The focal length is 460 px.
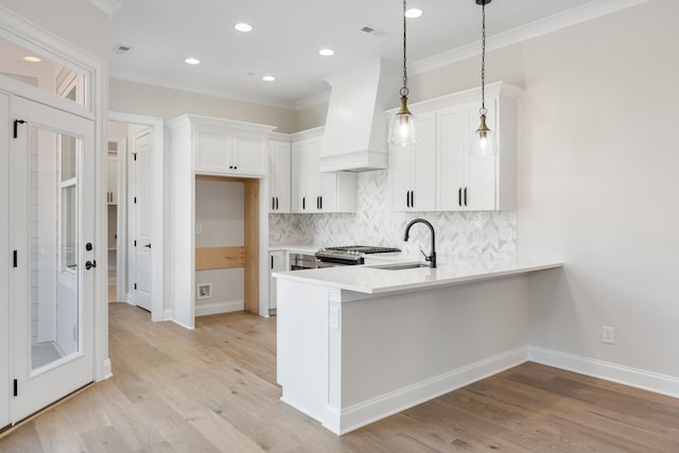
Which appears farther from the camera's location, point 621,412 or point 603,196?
point 603,196

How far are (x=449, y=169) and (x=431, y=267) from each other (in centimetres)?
116

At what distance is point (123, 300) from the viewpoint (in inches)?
276

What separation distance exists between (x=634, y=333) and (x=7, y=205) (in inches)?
174

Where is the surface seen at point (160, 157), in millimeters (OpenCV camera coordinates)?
(-2200, -849, 5684)

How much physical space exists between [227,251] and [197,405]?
3284 mm

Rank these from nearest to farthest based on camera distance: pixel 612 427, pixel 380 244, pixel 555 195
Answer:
pixel 612 427, pixel 555 195, pixel 380 244

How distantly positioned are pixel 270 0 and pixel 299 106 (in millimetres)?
3239

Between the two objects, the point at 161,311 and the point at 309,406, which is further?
the point at 161,311

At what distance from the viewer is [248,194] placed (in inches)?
248

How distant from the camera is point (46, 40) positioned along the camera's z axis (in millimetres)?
2992

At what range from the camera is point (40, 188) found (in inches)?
121

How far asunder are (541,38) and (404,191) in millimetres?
1825

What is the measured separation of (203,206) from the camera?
605cm

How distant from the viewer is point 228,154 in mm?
5602

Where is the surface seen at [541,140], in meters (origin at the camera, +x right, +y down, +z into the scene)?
(1.76, -0.75, 4.03)

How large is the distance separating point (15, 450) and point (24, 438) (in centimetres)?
14

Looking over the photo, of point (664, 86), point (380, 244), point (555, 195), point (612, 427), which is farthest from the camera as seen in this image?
point (380, 244)

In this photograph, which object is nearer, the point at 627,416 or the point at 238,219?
the point at 627,416

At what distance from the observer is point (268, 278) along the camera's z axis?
595cm

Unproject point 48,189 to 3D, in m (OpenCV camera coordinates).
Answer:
(-1.98, -0.25, 3.14)

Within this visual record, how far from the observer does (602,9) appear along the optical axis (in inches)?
142

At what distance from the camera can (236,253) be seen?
20.8ft
